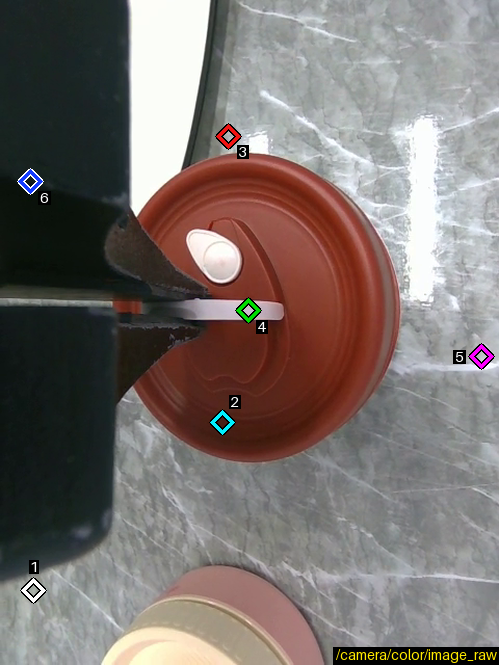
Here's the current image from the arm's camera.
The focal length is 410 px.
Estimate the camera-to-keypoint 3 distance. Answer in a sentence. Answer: From the viewpoint of this photo, keypoint 3 is 25.0 centimetres away.
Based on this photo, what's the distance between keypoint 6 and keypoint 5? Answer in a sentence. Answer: The 3D distance between keypoint 6 and keypoint 5 comes to 21.9 centimetres.
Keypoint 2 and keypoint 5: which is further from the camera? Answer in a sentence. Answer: Of the pair keypoint 2 and keypoint 5, the one farther out is keypoint 5.
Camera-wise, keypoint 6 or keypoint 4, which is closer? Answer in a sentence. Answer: In this photo, of keypoint 6 and keypoint 4, the one closer to the camera is keypoint 6.
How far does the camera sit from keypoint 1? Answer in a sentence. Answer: In camera coordinates, keypoint 1 has a depth of 31.7 centimetres.
